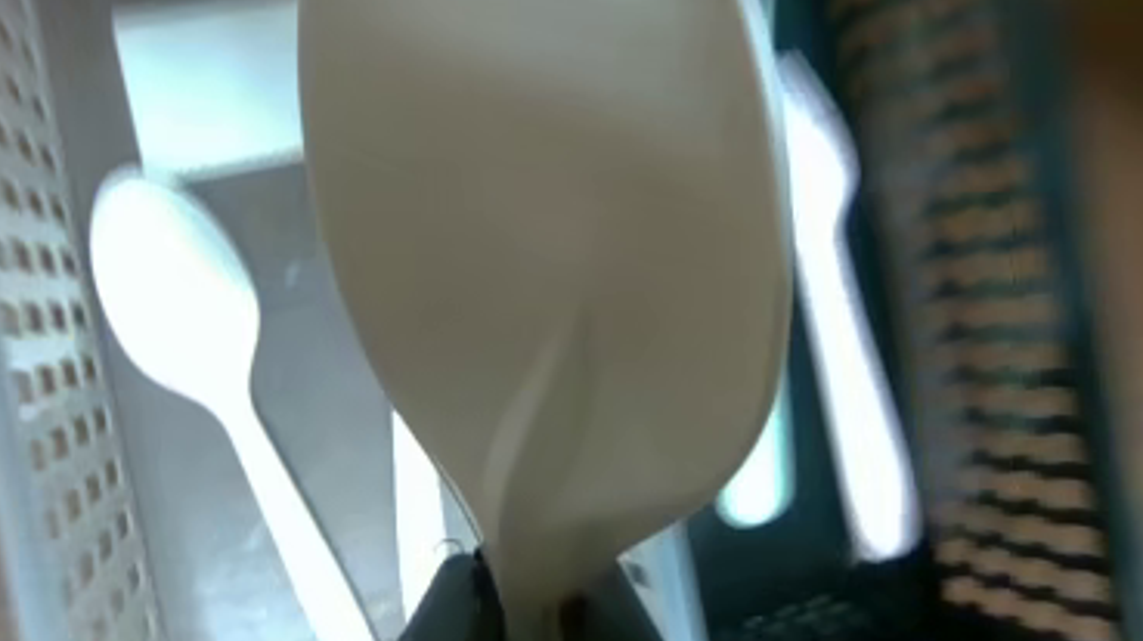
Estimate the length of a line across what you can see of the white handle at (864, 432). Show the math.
True size: about 9.5 cm
Endpoints: (821, 259), (895, 556)
Apparent size = sqrt((895 - 821)^2 + (556 - 259)^2) = 306 px
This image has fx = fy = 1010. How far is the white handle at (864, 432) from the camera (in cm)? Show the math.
Distance from the camera = focal length * true size / apparent size = 1010 * 9.5 / 306 = 31.4 cm
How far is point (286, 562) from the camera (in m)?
0.27
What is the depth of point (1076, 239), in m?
0.25
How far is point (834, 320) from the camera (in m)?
0.31
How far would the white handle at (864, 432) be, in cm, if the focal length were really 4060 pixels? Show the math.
Distance from the camera = focal length * true size / apparent size = 4060 * 9.5 / 306 = 126.0 cm
